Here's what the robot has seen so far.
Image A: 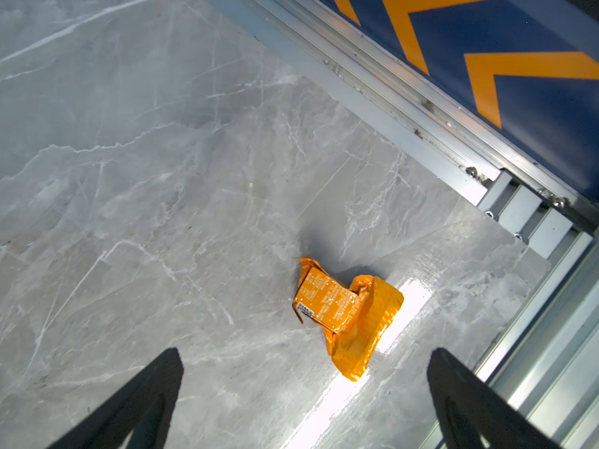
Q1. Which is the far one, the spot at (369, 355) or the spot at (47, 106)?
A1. spot at (47, 106)

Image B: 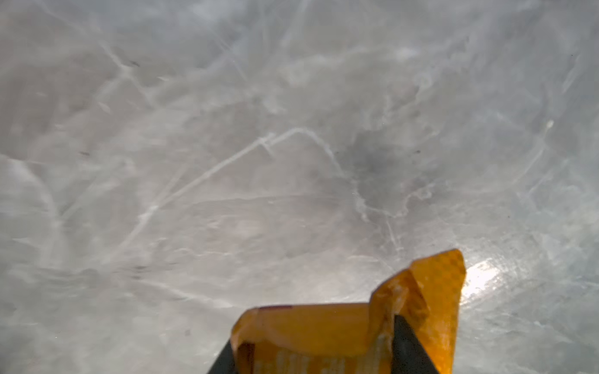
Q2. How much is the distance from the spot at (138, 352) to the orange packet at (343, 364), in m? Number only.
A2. 0.181

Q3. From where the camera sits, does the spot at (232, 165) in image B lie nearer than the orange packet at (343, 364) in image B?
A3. No.

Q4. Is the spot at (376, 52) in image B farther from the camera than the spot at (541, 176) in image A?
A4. No.

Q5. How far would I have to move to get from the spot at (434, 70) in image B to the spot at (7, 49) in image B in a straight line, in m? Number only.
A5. 0.265

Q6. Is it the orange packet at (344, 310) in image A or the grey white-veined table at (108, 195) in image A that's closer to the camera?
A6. orange packet

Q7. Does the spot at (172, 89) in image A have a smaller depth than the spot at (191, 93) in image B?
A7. No.

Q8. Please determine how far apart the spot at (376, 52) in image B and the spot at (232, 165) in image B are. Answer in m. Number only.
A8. 0.098

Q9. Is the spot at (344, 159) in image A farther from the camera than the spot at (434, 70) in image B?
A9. Yes.

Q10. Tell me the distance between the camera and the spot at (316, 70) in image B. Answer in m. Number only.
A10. 0.153

